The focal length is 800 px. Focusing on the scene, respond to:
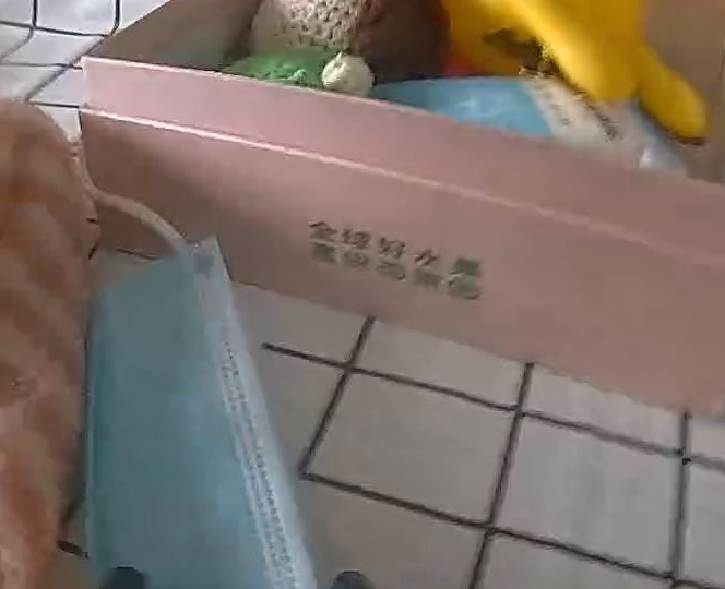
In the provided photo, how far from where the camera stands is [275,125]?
0.674 feet

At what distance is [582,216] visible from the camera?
19.0 centimetres

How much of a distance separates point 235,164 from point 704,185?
120 mm

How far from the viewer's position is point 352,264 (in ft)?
0.727

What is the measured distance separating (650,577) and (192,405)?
11.1 centimetres

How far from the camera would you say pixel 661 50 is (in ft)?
1.039

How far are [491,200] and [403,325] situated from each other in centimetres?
4.9

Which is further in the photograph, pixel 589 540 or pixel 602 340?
pixel 602 340

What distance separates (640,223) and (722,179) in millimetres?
102

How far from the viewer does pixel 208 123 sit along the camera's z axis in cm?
21.2

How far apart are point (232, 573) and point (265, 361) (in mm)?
81

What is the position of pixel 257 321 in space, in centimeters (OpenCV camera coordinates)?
(-2.9, 0.7, 22.5)

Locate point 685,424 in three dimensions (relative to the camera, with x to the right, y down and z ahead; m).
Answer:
(0.086, 0.032, 0.203)

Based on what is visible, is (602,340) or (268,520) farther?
(602,340)

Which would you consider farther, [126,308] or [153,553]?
[126,308]

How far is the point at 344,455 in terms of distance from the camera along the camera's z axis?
0.189 m

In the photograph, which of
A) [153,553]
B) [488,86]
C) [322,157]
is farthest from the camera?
[488,86]

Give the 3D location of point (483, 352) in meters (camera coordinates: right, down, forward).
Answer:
(0.033, 0.015, 0.220)

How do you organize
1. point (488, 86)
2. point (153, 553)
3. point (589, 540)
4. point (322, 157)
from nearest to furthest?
point (153, 553), point (589, 540), point (322, 157), point (488, 86)

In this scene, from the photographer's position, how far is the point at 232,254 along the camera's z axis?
234mm

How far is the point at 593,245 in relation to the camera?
0.192 metres

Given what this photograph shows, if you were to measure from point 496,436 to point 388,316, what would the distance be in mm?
48

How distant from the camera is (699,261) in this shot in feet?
0.605
